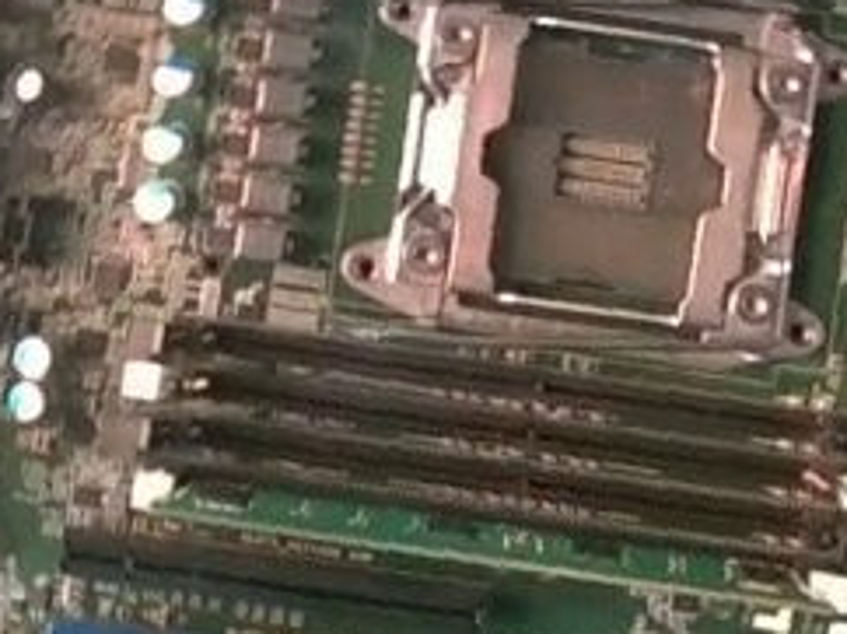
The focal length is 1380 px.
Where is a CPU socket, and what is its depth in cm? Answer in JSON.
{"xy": [607, 148], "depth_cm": 29.5}
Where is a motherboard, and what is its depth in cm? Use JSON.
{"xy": [526, 190], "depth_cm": 29.4}
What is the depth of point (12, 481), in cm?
29.6
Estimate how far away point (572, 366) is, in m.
0.295
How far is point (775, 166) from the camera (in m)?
0.292
